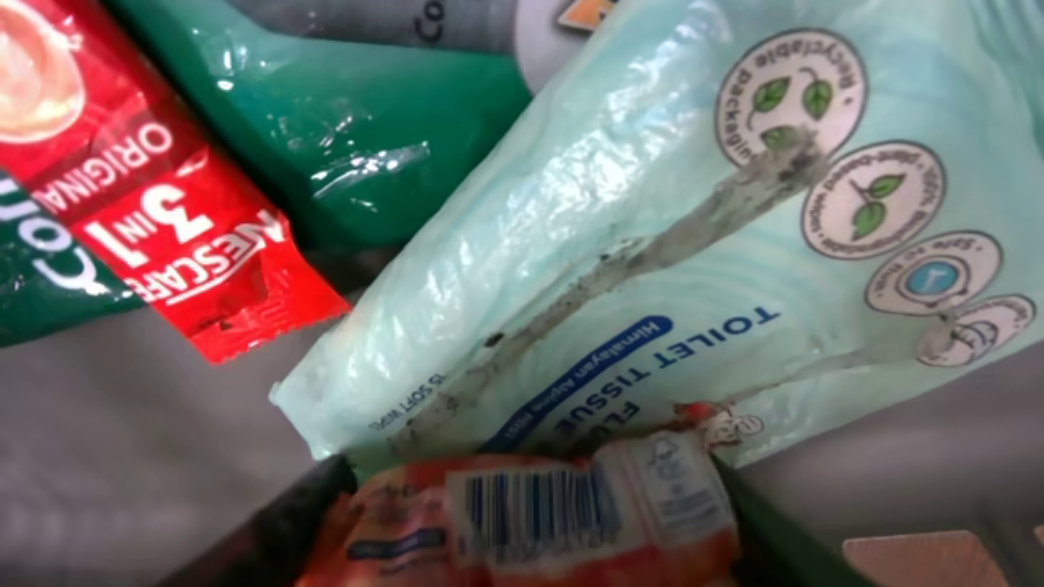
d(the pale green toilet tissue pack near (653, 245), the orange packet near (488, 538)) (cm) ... 4
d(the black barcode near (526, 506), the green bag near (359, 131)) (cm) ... 6
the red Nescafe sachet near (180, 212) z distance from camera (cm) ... 8
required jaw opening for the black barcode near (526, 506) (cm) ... 1
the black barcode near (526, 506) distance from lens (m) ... 0.07
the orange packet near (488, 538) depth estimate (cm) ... 7
